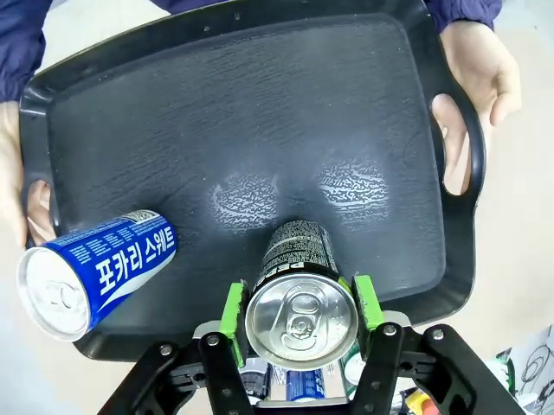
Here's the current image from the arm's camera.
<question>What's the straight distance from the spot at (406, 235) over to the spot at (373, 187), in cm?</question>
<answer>5.3</answer>
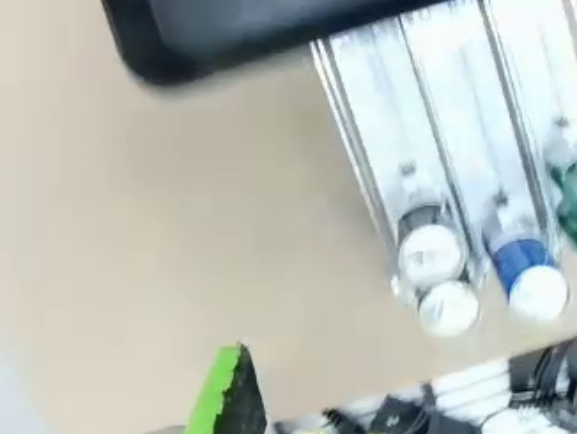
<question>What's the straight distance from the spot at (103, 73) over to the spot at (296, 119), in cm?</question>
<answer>19.5</answer>
